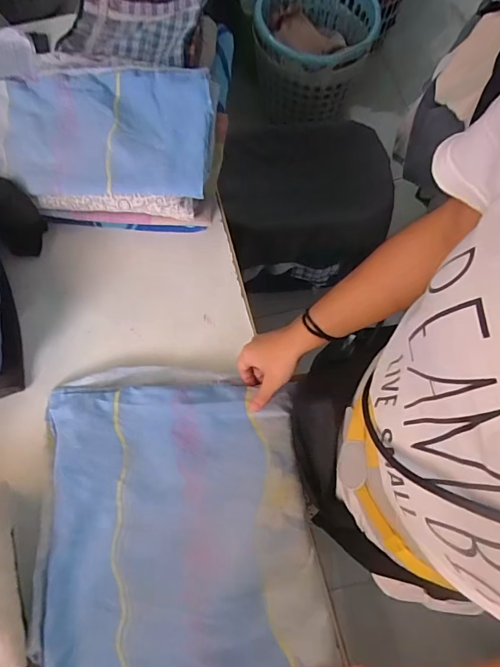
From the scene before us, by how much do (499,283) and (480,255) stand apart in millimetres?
20

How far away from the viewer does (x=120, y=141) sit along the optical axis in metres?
0.586

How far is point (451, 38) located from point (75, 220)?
86.98 inches

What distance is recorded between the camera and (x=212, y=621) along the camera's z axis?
43.6 cm

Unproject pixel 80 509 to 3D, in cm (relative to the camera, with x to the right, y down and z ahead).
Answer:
(-20.4, 21.2, 49.2)

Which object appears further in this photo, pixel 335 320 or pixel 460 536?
pixel 335 320

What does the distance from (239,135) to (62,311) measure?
70.4cm

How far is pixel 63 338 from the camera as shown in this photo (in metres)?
0.606

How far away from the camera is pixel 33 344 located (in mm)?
600

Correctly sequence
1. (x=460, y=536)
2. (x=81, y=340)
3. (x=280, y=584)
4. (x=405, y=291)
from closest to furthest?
(x=460, y=536), (x=405, y=291), (x=280, y=584), (x=81, y=340)

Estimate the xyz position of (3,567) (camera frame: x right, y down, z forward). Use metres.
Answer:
(-0.268, 0.255, 0.437)

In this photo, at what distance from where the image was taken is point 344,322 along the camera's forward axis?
453 millimetres

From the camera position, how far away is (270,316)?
133.0 centimetres

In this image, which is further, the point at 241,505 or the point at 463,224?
the point at 241,505

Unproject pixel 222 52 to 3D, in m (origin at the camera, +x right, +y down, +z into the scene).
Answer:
(-0.051, -0.501, 0.794)

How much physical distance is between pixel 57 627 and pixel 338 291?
0.476 meters

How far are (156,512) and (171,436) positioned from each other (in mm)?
91

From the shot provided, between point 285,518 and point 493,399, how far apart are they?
35.1 cm

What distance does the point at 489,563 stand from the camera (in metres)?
0.204

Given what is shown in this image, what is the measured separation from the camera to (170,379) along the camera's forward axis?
571mm

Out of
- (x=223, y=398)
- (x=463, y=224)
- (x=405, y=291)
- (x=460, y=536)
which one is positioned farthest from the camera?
(x=223, y=398)

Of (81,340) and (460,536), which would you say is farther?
(81,340)

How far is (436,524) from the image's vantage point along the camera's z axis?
250 mm
